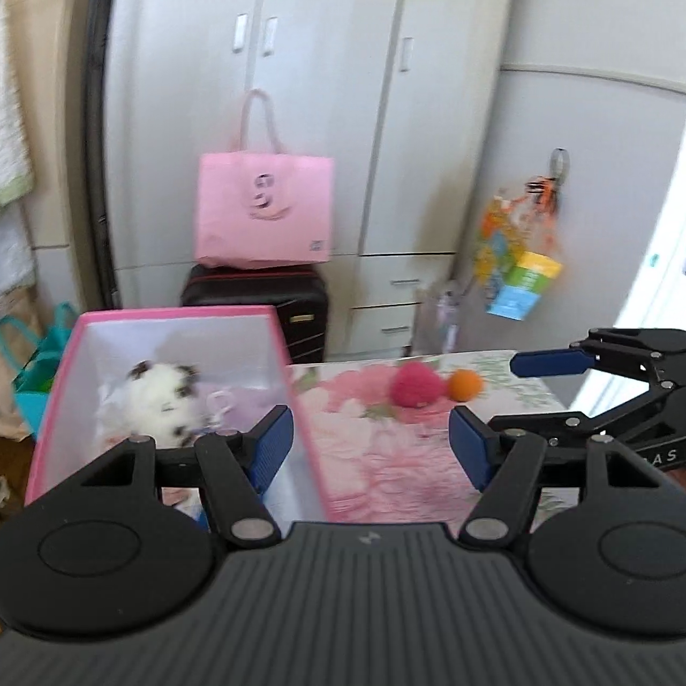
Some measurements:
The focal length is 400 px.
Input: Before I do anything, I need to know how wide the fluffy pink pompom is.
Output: approximately 2.6 inches
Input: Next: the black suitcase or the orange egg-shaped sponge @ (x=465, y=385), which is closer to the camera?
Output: the orange egg-shaped sponge
